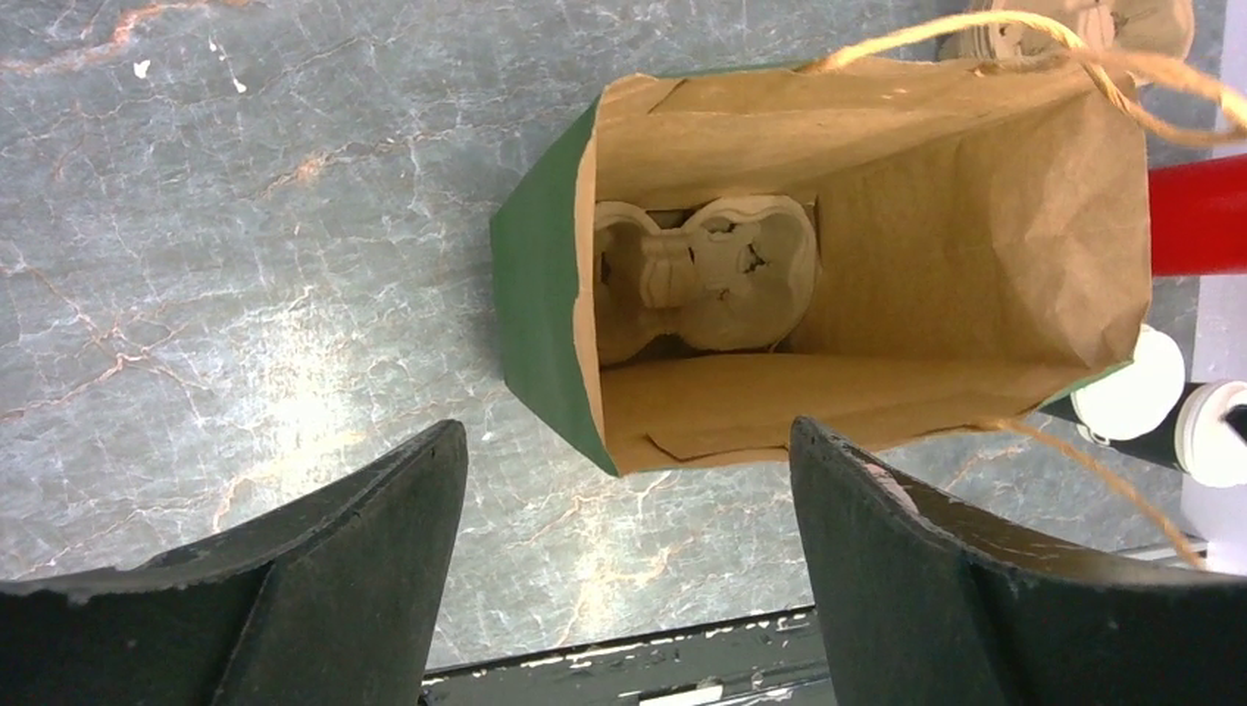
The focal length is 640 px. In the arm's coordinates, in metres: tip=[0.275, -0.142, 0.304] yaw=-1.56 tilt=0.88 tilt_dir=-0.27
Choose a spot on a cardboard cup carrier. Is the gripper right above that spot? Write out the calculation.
Cardboard cup carrier: at (708, 278)
Where the gripper would land: (585, 413)
Offset right in the picture ~ 0.145 m
Offset up in the picture ~ 0.055 m
Picture right, in the arm's axes = (cos(yaw), sin(yaw)) = (cos(-1.56), sin(-1.56)) = (0.011, -1.000)
Picture up, in the arm's axes = (-sin(yaw), cos(yaw)) = (1.000, 0.011)
Move = offset right * picture right + offset up * picture up = 0.145 * (0.011, -1.000) + 0.055 * (1.000, 0.011) = (0.057, -0.144) m
New position = tip + move = (0.275, -0.142) + (0.057, -0.144) = (0.332, -0.286) m
Distance to move = sqrt(0.057**2 + (-0.144)**2) = 0.155 m
Lined up (within 0.02 m)? 0.155 >= 0.02, so no
